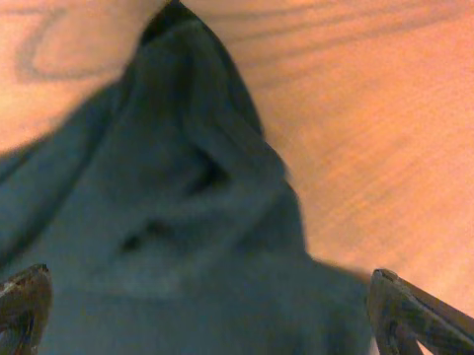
<question>right of the claw: the black fabric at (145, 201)? Reply YES or NO.</question>
<answer>NO</answer>
<question>What's the approach distance from the fingertips to the black fabric in millimeters? A rough figure will do.</question>
<answer>Roughly 95 millimeters</answer>
